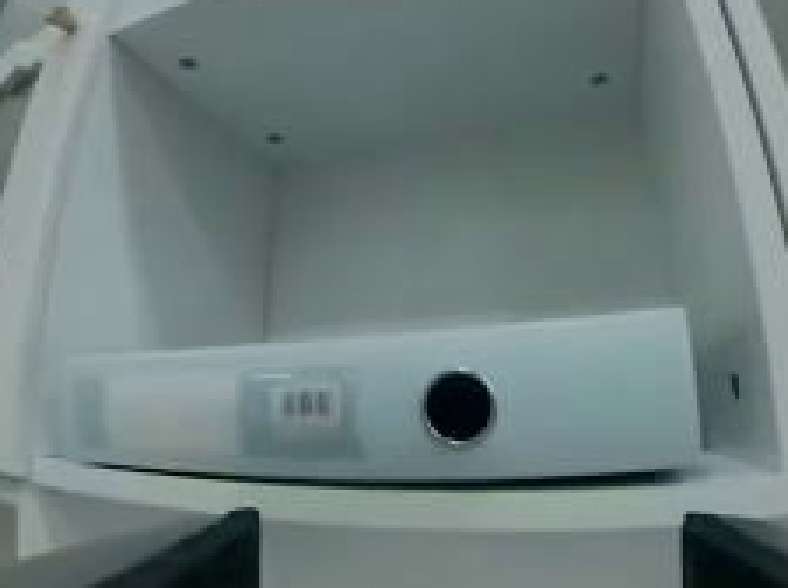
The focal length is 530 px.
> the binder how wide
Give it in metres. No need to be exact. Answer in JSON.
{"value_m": 0.06}
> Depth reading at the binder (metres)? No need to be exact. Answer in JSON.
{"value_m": 0.20}
